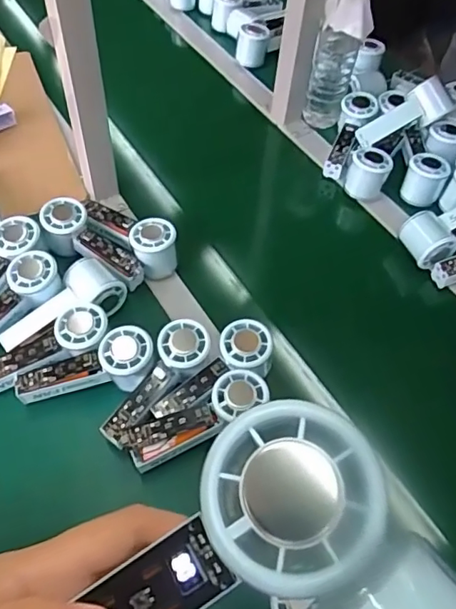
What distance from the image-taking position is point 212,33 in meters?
1.050

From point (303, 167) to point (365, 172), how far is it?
219 mm

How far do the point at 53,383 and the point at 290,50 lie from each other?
613 millimetres

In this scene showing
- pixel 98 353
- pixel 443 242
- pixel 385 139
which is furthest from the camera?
pixel 385 139

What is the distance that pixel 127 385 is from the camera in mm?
571

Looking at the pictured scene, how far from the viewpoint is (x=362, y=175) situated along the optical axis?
773 mm

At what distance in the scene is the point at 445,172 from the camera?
0.757 m

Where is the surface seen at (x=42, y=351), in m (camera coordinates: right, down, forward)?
(-0.202, 0.051, 0.576)

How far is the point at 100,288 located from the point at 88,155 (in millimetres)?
325

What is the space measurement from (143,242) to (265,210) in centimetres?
46.1

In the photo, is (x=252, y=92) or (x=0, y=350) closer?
(x=0, y=350)

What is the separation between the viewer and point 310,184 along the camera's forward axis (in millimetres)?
989

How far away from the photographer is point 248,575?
16.6cm

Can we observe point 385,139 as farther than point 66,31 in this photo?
Yes

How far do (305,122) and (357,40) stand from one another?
5.97 inches

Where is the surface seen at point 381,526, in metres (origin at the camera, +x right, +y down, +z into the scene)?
(0.046, 0.067, 0.165)

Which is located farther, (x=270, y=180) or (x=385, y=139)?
(x=270, y=180)

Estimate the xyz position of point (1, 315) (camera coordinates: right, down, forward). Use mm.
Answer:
(-259, 13, 604)

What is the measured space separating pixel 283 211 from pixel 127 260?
476 millimetres

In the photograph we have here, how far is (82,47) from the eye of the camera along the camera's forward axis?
73.1 cm

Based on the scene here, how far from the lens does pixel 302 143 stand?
0.864m

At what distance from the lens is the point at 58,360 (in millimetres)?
576

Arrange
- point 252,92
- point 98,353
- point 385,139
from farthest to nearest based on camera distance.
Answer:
point 252,92
point 385,139
point 98,353
